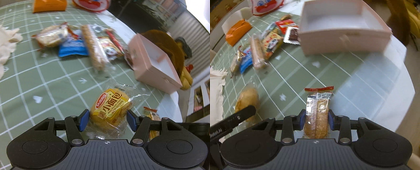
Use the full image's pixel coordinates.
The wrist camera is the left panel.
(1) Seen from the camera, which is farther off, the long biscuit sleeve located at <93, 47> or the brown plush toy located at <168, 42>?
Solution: the brown plush toy
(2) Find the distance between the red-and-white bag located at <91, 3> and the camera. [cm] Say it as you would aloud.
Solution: forty-one centimetres
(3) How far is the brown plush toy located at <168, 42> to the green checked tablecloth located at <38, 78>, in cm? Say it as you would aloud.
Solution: eighty-nine centimetres
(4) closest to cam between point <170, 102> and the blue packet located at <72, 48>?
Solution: the blue packet located at <72, 48>
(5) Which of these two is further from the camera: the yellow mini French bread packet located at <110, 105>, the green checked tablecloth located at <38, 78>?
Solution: the green checked tablecloth
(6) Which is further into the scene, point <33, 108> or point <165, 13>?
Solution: point <165, 13>
